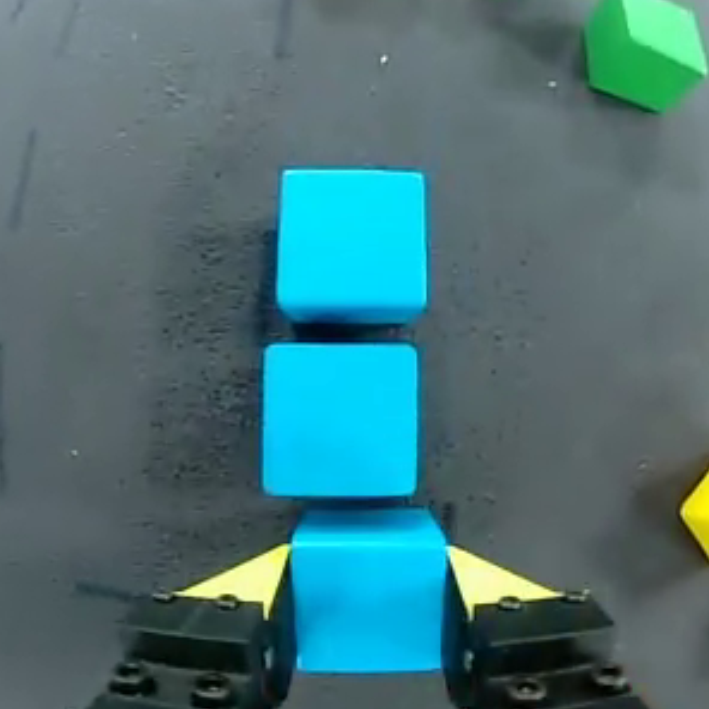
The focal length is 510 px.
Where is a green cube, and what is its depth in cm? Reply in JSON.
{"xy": [645, 53], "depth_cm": 11.2}
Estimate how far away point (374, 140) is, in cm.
13.2
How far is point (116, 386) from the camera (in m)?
0.124
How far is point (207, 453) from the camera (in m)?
0.124
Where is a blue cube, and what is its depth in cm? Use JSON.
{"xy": [353, 262], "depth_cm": 9.9}
